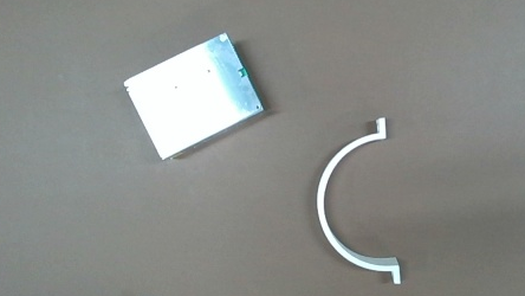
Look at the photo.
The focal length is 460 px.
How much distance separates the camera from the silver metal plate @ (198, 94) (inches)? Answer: 20.5
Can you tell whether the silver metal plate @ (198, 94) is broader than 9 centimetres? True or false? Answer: True.
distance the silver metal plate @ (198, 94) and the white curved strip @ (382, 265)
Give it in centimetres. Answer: 29.6
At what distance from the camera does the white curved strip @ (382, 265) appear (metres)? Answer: 0.551
